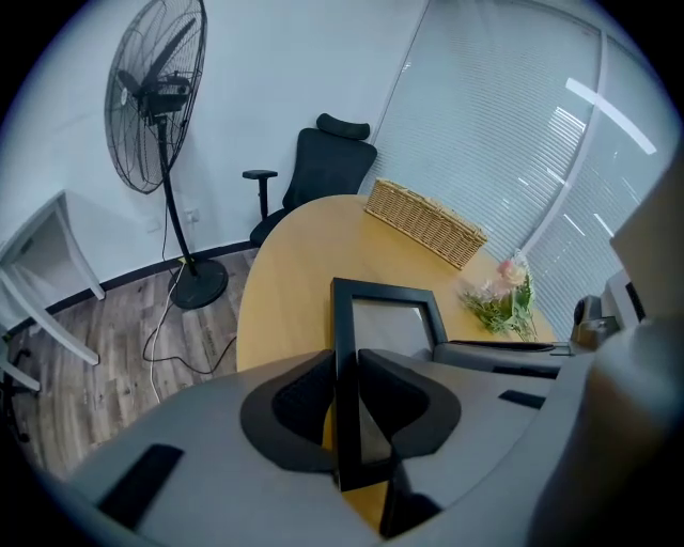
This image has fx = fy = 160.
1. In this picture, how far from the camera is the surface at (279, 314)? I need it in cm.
Approx. 13.7 centimeters
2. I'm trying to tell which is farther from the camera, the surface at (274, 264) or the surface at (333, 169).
The surface at (333, 169)
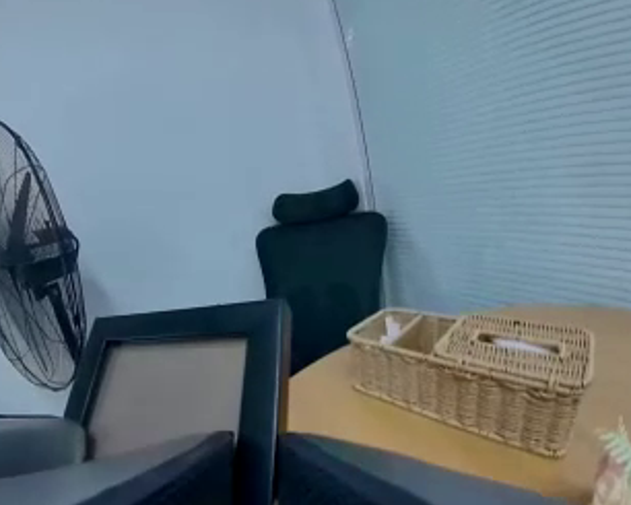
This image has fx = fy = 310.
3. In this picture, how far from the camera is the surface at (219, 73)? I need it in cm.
Approx. 112.0 centimeters
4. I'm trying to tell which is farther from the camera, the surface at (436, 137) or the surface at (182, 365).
The surface at (436, 137)
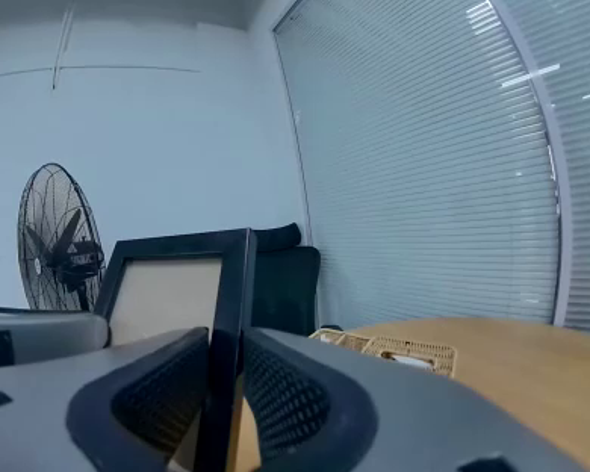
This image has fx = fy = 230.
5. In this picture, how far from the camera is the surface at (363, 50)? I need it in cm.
Approx. 83.4 centimeters
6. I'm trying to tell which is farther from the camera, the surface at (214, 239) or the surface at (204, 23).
The surface at (204, 23)
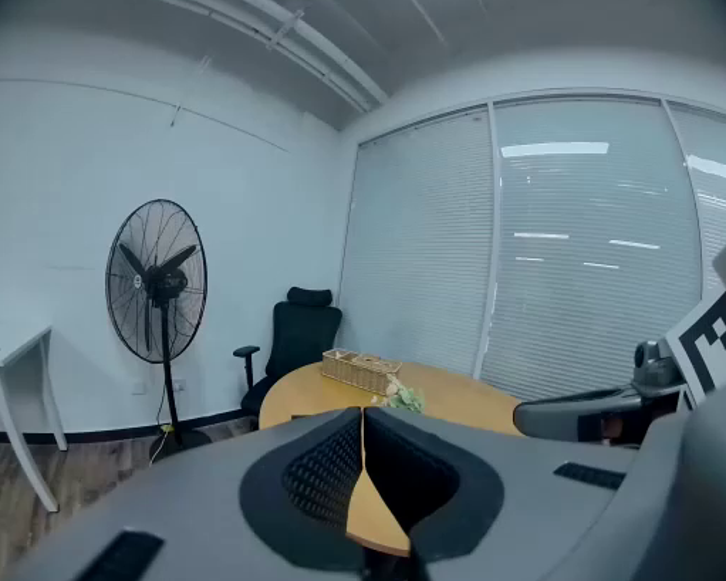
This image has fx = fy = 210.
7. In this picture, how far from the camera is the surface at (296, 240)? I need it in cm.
Approx. 162.5 centimeters
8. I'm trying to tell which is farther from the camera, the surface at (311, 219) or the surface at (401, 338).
The surface at (311, 219)
